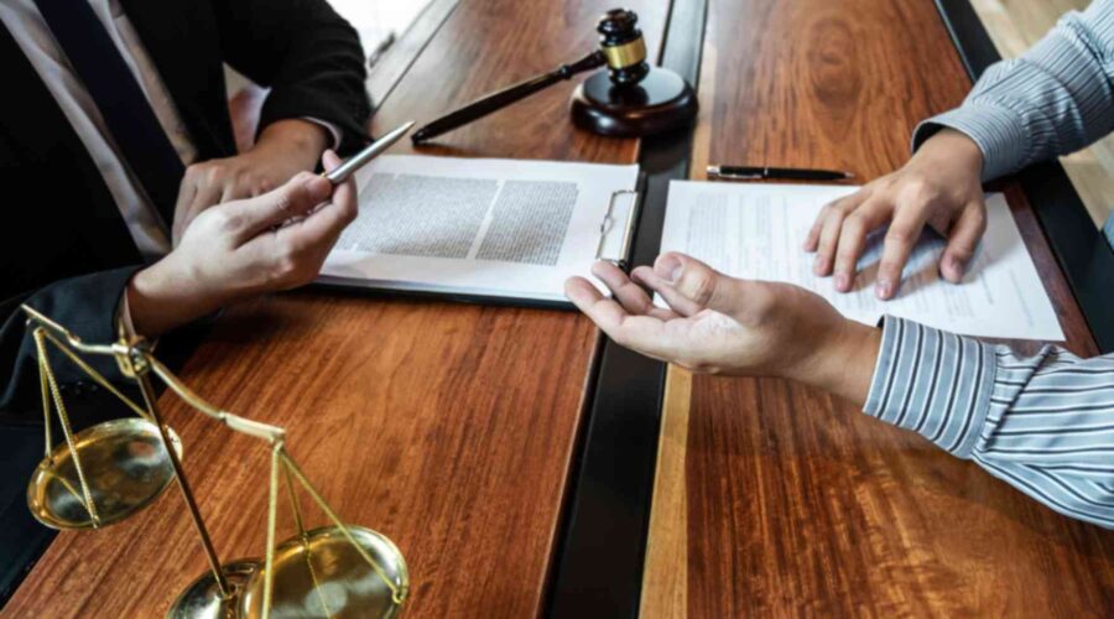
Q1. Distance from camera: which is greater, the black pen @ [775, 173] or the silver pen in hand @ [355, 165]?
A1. black pen

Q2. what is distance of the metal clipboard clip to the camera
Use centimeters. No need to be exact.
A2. 97

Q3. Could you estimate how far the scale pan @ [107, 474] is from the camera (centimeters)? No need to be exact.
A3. 68

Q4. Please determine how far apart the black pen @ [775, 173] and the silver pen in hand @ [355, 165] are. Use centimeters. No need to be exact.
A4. 39

